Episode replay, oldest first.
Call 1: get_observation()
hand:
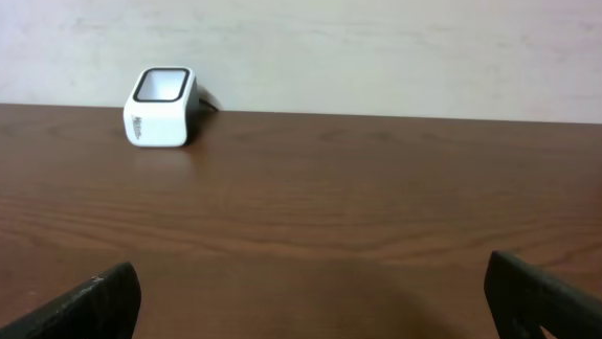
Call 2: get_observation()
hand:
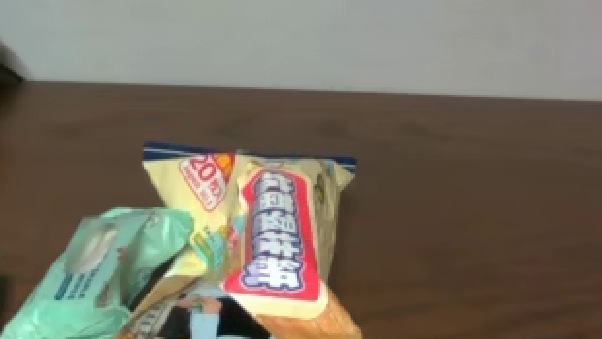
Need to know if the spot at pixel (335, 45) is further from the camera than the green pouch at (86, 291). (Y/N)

Y

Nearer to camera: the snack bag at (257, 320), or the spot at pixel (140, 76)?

The snack bag at (257, 320) is closer.

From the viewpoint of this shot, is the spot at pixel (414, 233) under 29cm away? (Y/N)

N

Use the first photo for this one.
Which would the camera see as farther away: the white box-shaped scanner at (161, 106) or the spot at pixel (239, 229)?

I think the white box-shaped scanner at (161, 106).

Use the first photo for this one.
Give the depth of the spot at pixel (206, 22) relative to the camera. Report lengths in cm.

It's 54.3cm away.

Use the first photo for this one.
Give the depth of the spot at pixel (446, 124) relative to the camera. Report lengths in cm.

Roughly 57.7cm from the viewpoint.

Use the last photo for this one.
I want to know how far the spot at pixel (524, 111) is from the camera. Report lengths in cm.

62.9cm.

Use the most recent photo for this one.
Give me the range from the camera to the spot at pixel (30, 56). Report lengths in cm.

I'd estimate 57.3cm.

